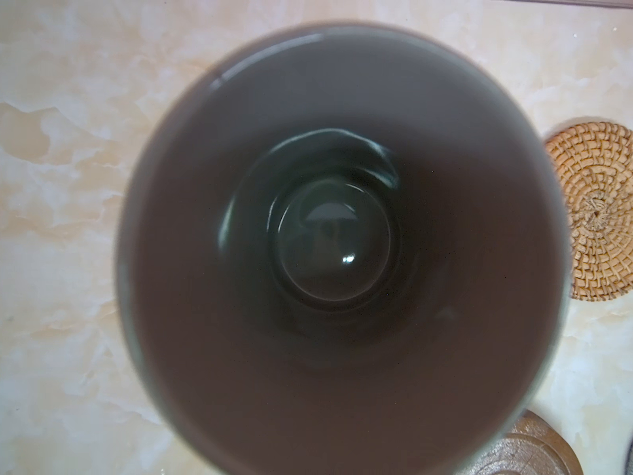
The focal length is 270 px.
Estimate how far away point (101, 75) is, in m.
0.151
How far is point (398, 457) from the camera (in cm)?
5.9
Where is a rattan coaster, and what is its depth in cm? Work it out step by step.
Position in the image: (611, 169)
Edges: (601, 122), (630, 289)
Size in the image = √((630 − 601)² + (289 − 122)²) = 169 px
Actual size ≈ 10.4 cm
Distance = focal length × actual size / size in the image = 270 × 10.4 / 169 = 16.6 cm
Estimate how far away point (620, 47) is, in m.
0.177
